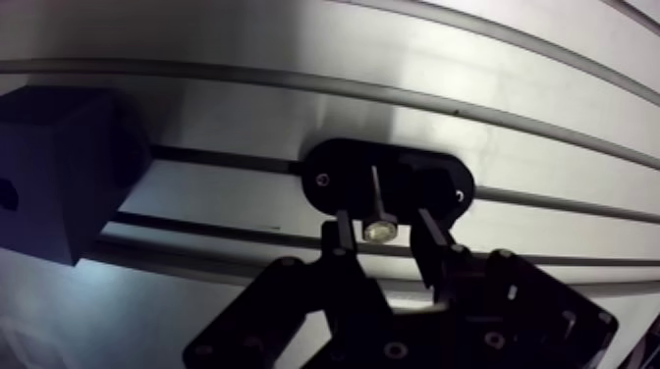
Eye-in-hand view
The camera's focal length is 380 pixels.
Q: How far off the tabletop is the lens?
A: It's 197 mm up.
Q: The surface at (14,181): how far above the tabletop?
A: It's 70 mm up.
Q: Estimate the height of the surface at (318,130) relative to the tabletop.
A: Its height is 0 mm.
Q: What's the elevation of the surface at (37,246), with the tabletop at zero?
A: Its height is 70 mm.
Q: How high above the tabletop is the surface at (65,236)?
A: It's 70 mm up.
